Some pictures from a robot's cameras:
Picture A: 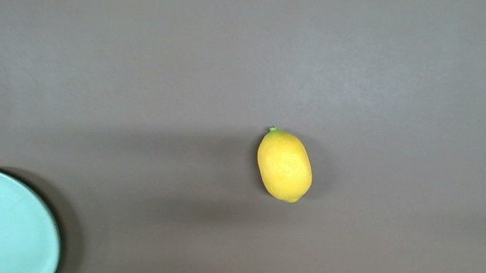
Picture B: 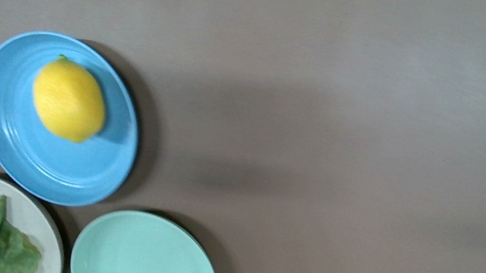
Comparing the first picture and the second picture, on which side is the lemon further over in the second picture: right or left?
Left.
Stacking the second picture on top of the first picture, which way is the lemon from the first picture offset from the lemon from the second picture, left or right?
Right.
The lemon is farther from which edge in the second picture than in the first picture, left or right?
Right.
